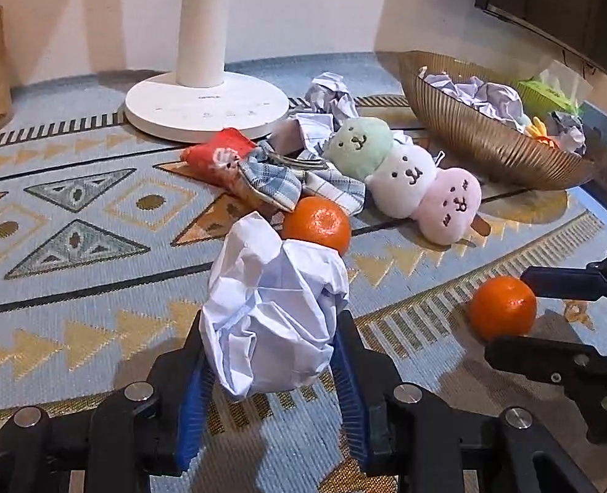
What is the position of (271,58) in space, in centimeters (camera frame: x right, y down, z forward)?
(-3.7, -23.7, 43.8)

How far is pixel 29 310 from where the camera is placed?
0.15m

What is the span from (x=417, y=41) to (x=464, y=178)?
40.5 centimetres

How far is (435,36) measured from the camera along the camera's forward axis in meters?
0.53

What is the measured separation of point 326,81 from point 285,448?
1.004ft

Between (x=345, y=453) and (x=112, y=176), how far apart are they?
22.7 cm

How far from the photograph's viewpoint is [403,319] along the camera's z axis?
196mm

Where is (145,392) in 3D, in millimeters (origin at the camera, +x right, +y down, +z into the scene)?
(-35, 34, 77)

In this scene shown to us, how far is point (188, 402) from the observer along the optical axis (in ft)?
0.26

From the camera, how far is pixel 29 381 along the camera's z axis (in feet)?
0.41

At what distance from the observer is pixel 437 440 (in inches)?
2.58

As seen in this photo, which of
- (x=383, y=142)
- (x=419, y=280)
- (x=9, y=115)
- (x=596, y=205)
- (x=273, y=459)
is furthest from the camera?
(x=596, y=205)

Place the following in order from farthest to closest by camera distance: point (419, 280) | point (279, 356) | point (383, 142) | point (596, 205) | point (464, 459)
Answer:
point (596, 205), point (383, 142), point (419, 280), point (279, 356), point (464, 459)

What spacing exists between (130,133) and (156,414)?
275 mm

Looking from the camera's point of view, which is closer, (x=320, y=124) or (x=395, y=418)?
(x=395, y=418)

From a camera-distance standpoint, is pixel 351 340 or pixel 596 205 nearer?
pixel 351 340

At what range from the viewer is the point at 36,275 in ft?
0.54

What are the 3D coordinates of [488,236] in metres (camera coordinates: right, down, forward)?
(0.144, -0.006, 0.270)

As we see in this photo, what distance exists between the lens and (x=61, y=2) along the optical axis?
27.1 centimetres

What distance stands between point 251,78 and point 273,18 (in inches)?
3.90

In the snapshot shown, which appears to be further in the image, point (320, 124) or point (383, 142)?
point (320, 124)

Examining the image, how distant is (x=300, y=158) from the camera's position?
26.5cm

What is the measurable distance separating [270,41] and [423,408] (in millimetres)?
454
